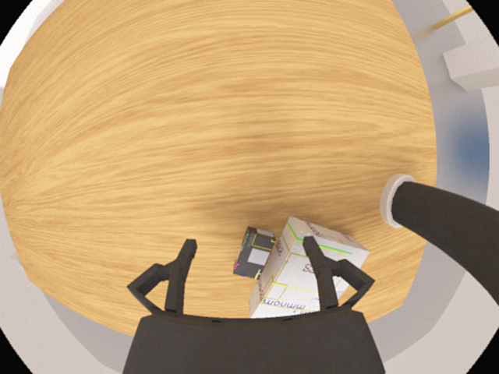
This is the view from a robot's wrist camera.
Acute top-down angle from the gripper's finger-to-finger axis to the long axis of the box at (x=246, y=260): 71 deg
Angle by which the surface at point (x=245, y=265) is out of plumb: 90 deg
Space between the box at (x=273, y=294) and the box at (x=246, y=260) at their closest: 0.8 centimetres
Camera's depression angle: 80 deg
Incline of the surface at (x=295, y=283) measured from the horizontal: 0 deg
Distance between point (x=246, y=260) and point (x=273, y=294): 5.8 centimetres
